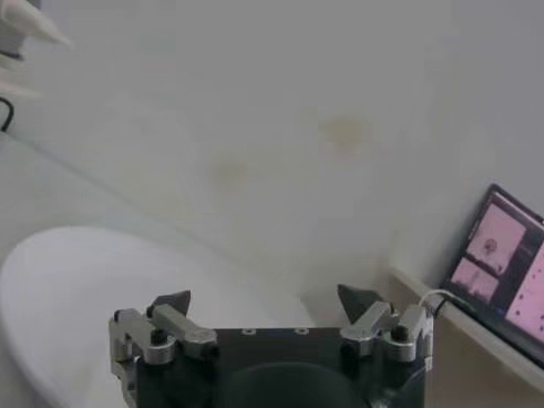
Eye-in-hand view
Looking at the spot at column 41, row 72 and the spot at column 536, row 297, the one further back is the spot at column 536, row 297.
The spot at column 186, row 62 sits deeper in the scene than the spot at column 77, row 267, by 12.1 in.
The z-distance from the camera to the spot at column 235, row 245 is 27.9 in.
